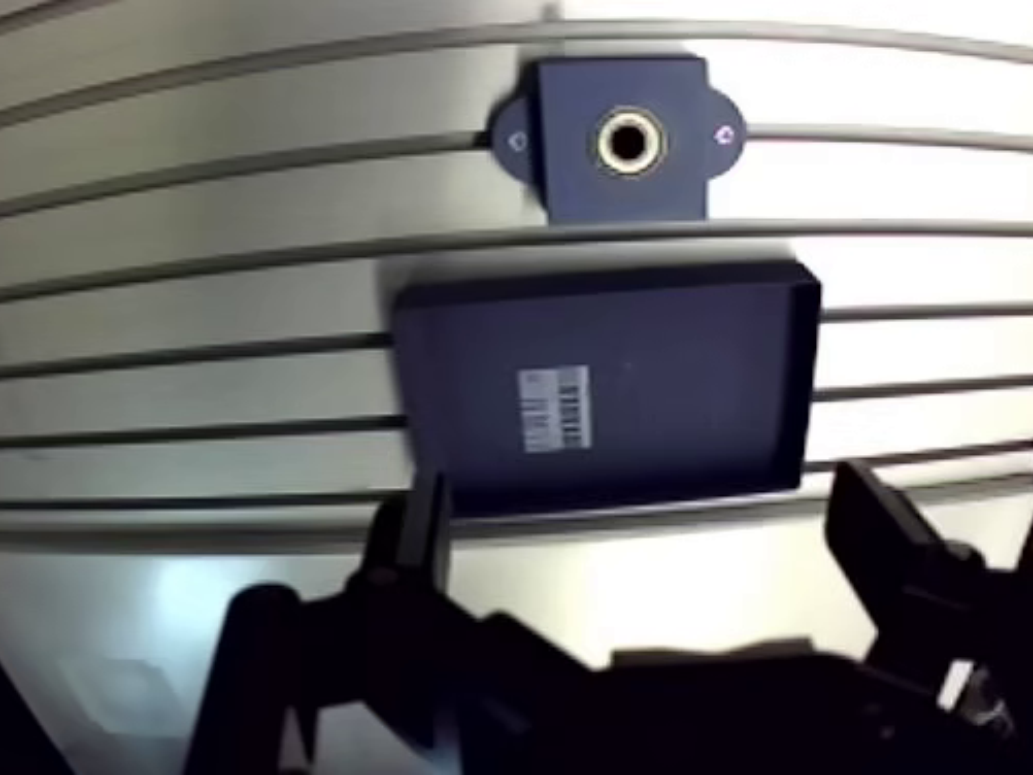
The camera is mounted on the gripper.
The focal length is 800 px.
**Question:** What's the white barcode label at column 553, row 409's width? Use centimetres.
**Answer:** approx. 3.6 cm

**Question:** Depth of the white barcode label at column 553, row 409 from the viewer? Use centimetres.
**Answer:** approx. 42.1 cm

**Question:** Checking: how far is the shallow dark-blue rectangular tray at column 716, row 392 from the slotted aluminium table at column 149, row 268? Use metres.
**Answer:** approx. 0.313 m

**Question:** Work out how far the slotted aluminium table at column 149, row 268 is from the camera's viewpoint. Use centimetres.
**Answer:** approx. 39.2 cm

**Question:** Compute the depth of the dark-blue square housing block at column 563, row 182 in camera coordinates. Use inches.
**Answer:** approx. 13.4 in

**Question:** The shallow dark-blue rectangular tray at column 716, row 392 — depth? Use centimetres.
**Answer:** approx. 41.7 cm

